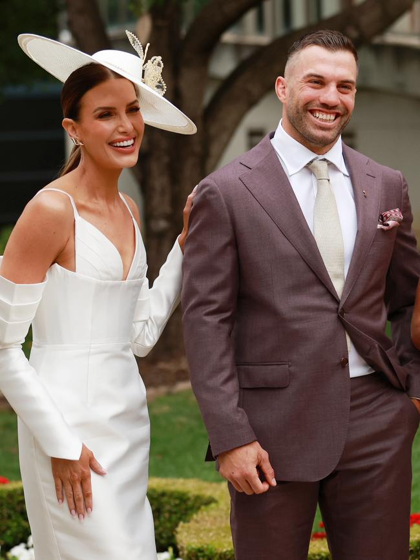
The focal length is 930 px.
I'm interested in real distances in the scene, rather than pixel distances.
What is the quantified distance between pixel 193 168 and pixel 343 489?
6.63m

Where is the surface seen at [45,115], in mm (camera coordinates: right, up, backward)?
(-3325, 3318, -18875)

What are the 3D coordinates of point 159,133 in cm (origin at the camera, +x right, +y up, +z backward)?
(-50, 147, -934)

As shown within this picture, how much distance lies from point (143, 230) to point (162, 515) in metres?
6.47

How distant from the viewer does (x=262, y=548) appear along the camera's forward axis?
123 inches

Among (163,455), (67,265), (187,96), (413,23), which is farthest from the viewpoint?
(413,23)

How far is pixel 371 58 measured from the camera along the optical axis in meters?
15.8

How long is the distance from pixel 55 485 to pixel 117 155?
3.66ft

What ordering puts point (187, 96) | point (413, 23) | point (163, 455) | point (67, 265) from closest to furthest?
point (67, 265) < point (163, 455) < point (187, 96) < point (413, 23)

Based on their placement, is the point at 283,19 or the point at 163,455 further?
the point at 283,19

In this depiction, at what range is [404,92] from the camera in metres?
16.4

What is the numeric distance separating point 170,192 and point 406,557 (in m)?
6.71

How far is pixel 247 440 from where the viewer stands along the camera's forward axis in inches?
118

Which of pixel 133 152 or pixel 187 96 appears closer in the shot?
pixel 133 152

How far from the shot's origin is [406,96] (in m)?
17.0

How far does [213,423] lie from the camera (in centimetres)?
301

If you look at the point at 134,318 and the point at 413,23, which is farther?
the point at 413,23

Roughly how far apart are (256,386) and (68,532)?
2.55 feet

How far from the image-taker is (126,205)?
342 cm

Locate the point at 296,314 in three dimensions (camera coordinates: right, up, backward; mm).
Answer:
(286, -113, -3070)

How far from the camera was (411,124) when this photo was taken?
58.1 ft

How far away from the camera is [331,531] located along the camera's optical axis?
3.25m

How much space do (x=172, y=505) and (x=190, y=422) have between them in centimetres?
298
